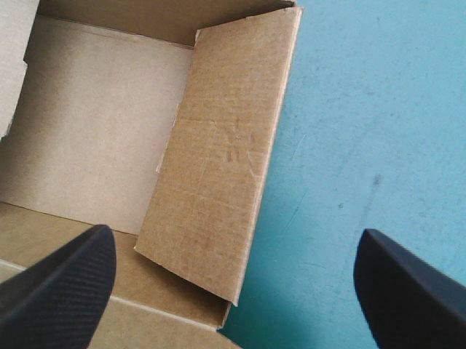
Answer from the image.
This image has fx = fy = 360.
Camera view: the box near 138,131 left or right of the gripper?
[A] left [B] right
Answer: A
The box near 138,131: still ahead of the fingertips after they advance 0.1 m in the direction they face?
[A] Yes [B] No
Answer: A
